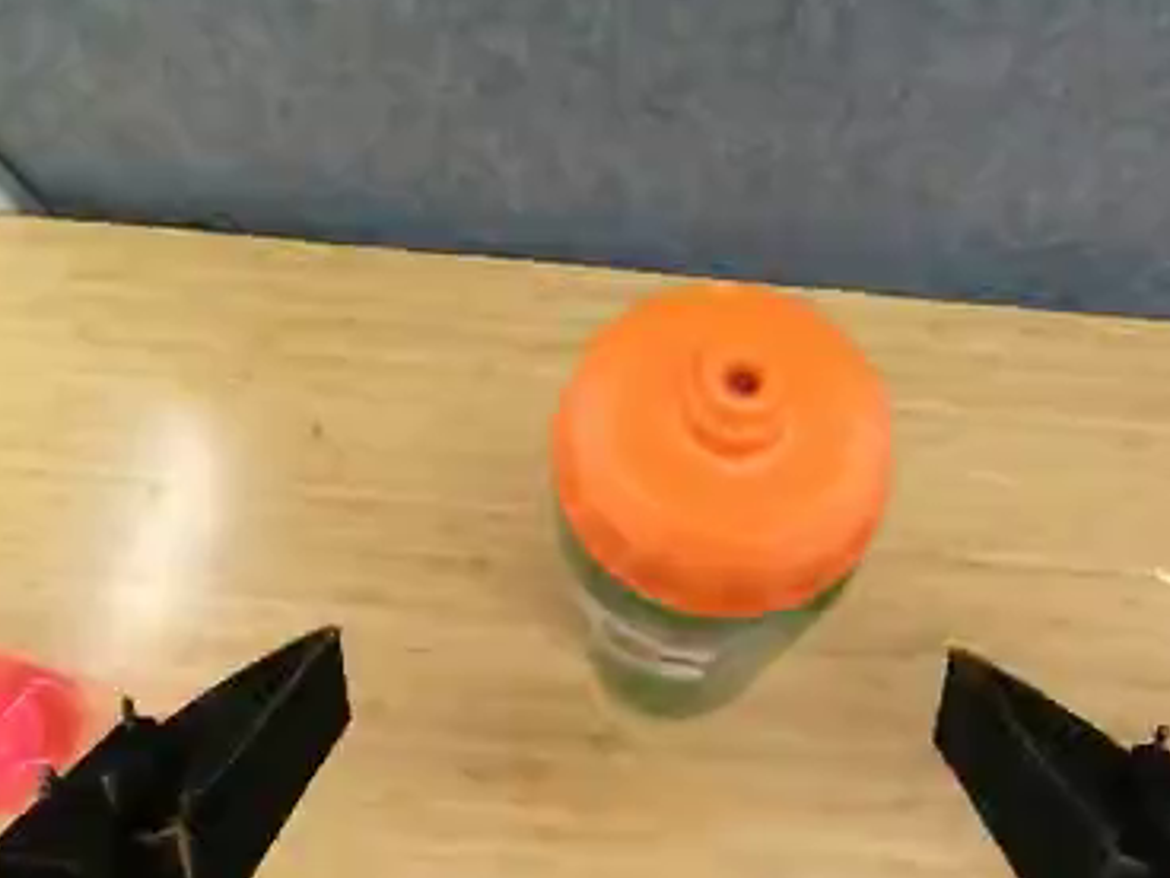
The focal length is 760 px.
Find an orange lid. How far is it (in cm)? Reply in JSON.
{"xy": [720, 424], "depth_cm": 14.2}
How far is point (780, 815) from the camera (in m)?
0.32
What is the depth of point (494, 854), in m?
0.31
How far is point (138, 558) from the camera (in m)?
0.35
